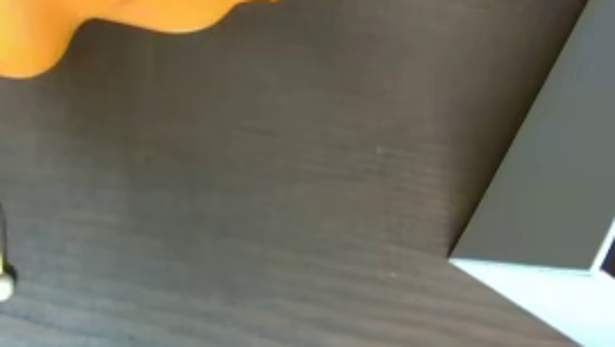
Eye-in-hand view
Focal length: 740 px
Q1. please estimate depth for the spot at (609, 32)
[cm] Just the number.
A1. 33.5

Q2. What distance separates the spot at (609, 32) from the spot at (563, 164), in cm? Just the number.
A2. 7.3

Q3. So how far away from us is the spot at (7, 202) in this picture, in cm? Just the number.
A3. 30.1

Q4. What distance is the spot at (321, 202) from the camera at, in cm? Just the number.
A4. 33.9

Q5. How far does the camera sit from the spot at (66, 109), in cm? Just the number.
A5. 31.1

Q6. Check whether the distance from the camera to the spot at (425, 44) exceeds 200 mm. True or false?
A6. true

